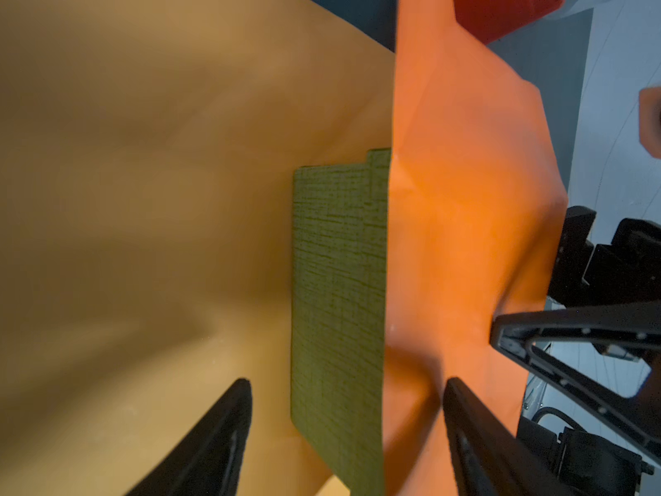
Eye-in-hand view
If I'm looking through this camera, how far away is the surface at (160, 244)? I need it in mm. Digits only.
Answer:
100
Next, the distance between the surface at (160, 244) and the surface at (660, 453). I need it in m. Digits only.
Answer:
0.203
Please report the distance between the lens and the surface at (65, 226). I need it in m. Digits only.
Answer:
0.085
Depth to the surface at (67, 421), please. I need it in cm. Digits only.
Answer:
9.3
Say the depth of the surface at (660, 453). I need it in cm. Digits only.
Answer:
10.2
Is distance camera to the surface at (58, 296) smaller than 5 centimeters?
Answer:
no
